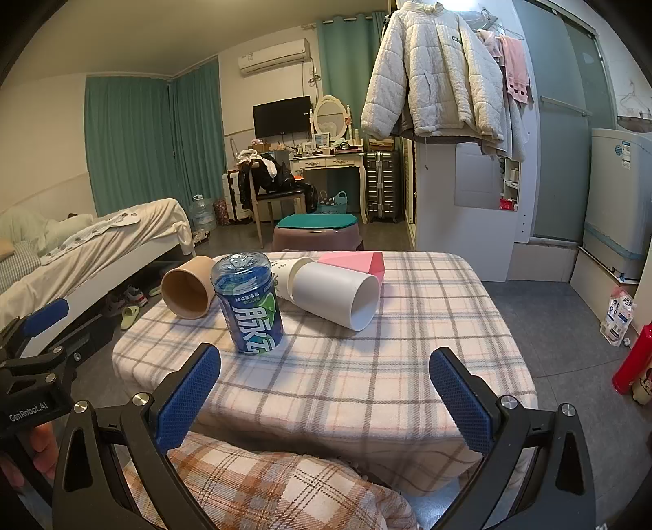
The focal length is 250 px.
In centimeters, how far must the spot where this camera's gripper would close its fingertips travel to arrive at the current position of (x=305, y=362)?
15.8

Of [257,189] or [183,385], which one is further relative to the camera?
[257,189]

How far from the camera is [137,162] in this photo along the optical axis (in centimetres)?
242.0

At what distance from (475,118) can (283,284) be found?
1.02 m

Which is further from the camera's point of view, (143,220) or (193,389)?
(143,220)

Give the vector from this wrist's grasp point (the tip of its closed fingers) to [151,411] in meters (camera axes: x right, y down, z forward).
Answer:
(-0.056, 0.007, -0.073)

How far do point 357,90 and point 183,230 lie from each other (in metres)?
2.25

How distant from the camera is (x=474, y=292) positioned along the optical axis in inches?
13.86

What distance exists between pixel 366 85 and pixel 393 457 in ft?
9.76

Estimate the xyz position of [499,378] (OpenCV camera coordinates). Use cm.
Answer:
(18.5, 11.2, 20.4)

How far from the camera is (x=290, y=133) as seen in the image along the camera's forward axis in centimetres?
260.1

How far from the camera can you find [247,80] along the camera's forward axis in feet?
7.79

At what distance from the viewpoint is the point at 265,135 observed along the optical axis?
2.65 meters

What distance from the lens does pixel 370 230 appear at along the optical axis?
2.27 m

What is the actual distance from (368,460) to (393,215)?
2415 mm

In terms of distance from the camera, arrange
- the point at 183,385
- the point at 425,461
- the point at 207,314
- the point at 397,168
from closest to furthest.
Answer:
the point at 183,385 → the point at 425,461 → the point at 207,314 → the point at 397,168

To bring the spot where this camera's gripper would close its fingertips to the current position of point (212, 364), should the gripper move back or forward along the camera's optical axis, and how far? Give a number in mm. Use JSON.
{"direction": "back", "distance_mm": 33}

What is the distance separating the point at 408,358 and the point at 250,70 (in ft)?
11.20

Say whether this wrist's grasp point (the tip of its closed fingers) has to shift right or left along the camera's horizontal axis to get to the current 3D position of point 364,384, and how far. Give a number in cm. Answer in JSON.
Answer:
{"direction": "right", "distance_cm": 3.8}

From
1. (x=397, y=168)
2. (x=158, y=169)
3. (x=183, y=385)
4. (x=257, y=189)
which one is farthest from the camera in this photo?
(x=158, y=169)

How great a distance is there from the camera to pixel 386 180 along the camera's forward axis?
224.1 centimetres

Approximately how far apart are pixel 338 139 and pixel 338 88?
634mm

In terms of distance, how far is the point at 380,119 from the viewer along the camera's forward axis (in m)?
0.87

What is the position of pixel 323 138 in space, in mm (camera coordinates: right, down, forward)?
(-24, -1473, 2463)

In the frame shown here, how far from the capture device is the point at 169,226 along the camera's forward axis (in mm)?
1543

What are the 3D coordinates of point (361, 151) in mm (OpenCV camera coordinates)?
(347, -1196, 2225)

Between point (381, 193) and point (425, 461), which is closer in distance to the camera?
point (425, 461)
